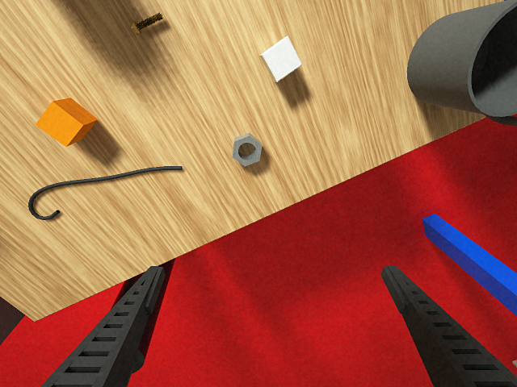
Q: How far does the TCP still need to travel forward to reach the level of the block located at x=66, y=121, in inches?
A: About 6.6 in
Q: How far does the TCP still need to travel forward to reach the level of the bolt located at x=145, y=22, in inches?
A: About 8.2 in
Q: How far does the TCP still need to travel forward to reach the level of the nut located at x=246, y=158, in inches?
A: About 7.7 in
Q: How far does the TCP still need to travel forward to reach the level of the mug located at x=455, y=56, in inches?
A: About 6.5 in
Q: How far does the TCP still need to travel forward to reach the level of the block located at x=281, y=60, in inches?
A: About 7.6 in
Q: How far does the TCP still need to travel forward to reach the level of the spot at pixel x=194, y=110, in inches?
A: About 8.2 in
